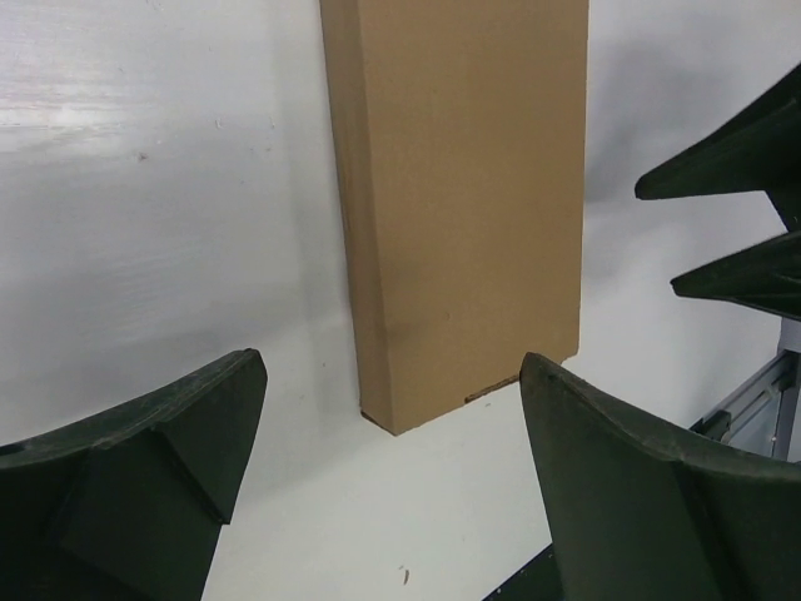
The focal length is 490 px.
**Question:** How far to the side of the end effector does the paper box at (463, 213) lie (cm)?
**Answer:** 2.9 centimetres to the right

**Question:** Distance the end effector must still advance to draw level with the paper box at (463, 213) (cm)?
**Answer:** Approx. 8.4 centimetres

